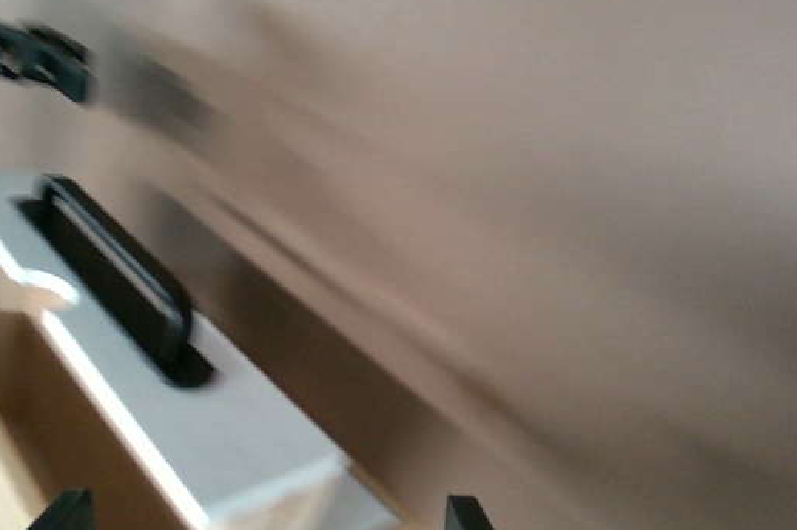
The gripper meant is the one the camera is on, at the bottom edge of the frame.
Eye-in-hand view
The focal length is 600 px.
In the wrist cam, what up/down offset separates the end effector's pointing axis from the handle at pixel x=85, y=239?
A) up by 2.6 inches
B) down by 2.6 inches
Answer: A
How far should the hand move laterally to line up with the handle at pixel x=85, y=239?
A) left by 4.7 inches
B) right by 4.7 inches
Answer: A
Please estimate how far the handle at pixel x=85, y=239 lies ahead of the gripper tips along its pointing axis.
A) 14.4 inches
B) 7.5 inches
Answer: B
